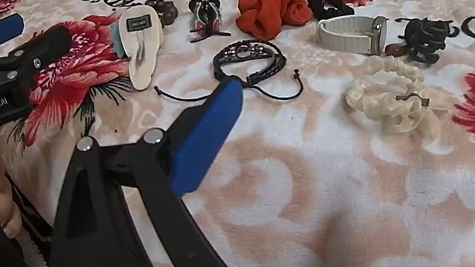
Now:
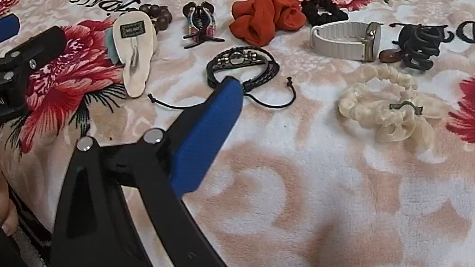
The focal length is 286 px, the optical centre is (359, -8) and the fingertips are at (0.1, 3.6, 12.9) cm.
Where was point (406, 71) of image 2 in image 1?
[413, 64]
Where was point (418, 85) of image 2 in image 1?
[424, 78]
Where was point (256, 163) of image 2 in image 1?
[263, 154]
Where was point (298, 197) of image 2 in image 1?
[305, 187]
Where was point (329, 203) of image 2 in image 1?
[336, 194]
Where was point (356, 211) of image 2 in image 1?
[364, 202]
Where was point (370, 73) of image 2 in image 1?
[377, 65]
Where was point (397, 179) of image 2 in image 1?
[404, 169]
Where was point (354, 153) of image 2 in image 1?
[361, 144]
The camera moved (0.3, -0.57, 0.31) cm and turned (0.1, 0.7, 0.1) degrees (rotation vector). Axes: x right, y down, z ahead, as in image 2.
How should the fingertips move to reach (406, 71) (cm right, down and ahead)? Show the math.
Same point in image 1: (413, 64)
Lens distortion: small
With the camera's turn undone = (413, 64) rotated by (-0.1, -0.7, -0.1) degrees = (410, 64)
Parallax in y = 64 - 71 = -7 px, too small to triangulate
Depth ≈ 28.5 cm
Right of the camera ≈ 4.9 cm
Down from the camera ≈ 8.2 cm
From the fingertips = (right, down, depth) - fingertips = (4.9, 8.2, 28.5) - (0.1, 3.6, 12.9) = (4.8, 4.6, 15.6) cm
Would the fingertips close on that exact spot? no
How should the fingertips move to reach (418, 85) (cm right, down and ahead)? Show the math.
Same point in image 1: (424, 78)
Lens distortion: small
With the camera's turn undone = (424, 78) rotated by (-0.1, -0.7, -0.1) degrees = (421, 78)
Parallax in y = 78 - 85 = -7 px, too small to triangulate
Depth ≈ 25.8 cm
Right of the camera ≈ 5.6 cm
Down from the camera ≈ 8.9 cm
From the fingertips = (right, down, depth) - fingertips = (5.6, 8.9, 25.8) - (0.1, 3.6, 12.9) = (5.5, 5.3, 12.9) cm
Would the fingertips close on that exact spot? no
